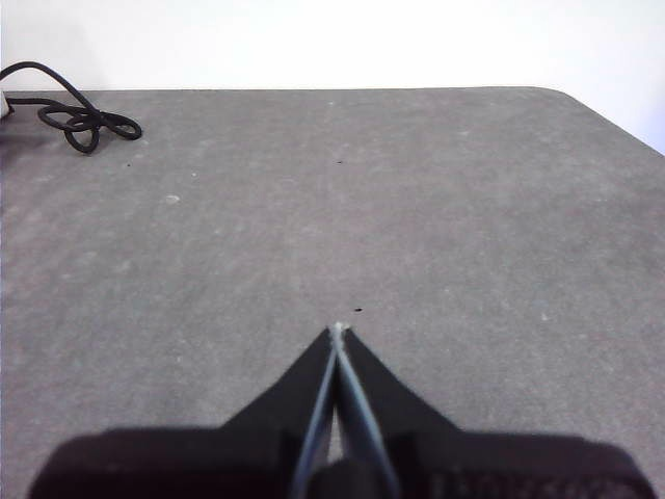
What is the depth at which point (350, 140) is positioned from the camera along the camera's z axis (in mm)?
561

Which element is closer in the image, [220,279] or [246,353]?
[246,353]

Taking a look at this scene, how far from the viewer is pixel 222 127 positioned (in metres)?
0.591

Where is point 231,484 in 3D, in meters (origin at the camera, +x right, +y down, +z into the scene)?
(-0.012, 0.026, 0.053)

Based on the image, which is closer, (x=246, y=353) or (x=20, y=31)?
(x=246, y=353)

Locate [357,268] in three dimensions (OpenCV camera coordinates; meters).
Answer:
(0.013, 0.016, 0.350)

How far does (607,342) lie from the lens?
29.3 centimetres

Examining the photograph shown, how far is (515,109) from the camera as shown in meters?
0.664

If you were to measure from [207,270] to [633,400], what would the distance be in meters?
0.281

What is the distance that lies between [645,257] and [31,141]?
632 mm

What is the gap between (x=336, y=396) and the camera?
0.117 m

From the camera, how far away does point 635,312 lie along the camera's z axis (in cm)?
31.5

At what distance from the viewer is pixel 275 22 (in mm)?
679

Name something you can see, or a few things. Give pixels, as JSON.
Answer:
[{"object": "black cord", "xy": [79, 119]}]

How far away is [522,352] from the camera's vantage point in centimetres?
28.4

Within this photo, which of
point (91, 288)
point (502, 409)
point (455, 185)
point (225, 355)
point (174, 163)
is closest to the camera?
point (502, 409)

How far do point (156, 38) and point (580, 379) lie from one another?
690mm

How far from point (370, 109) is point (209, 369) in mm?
487
